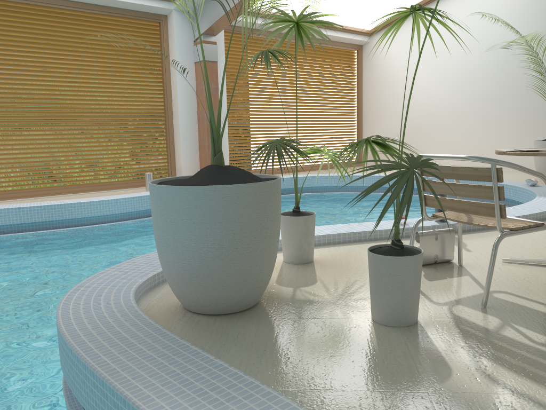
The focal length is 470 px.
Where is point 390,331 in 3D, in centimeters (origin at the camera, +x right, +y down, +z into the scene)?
(51, 55, 206)

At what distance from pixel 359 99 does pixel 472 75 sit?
2.91 meters

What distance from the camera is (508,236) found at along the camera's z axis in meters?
2.32

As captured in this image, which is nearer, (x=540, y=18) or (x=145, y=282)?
(x=145, y=282)

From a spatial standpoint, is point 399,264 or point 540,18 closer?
point 399,264

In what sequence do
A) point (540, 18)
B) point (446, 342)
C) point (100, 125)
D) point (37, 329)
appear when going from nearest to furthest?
1. point (446, 342)
2. point (37, 329)
3. point (100, 125)
4. point (540, 18)

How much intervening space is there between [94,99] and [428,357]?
7.48 m

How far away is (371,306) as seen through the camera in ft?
7.14

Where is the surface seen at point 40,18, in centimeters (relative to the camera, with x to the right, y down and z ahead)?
(-358, -287, 729)

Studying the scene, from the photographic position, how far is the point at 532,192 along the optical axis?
19.4ft

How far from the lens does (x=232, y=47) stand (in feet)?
31.5

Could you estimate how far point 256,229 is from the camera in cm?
217

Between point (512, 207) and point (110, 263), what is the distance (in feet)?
12.9

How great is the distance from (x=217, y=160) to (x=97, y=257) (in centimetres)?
269

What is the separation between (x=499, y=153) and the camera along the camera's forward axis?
288cm

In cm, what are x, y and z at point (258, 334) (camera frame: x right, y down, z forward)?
(-6, 56, 206)

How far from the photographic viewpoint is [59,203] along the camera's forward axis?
5.94 meters

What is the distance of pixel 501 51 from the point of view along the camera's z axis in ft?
30.3

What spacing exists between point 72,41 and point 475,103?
7720mm

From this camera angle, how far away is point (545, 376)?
1651 millimetres

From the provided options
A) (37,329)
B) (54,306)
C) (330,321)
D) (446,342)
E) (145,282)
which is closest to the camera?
(446,342)

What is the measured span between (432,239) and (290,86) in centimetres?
823

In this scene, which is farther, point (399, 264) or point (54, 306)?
point (54, 306)
